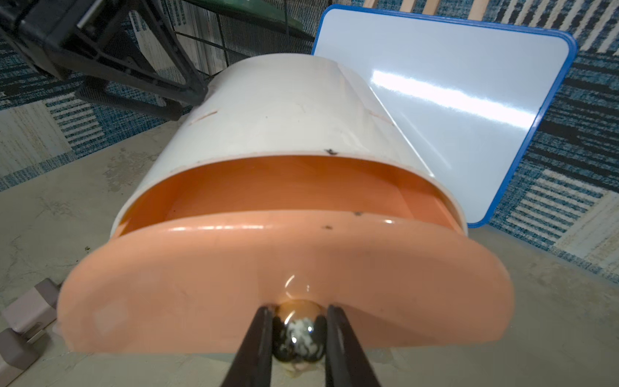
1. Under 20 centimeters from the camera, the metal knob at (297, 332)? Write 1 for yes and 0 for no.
1
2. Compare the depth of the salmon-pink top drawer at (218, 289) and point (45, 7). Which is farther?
point (45, 7)
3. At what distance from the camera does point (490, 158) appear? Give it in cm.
about 30.2 centimeters
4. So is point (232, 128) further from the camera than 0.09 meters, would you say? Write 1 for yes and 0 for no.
1
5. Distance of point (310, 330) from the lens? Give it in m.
about 0.088 meters
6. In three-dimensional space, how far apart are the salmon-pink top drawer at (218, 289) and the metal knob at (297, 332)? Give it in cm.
about 3.3 centimeters
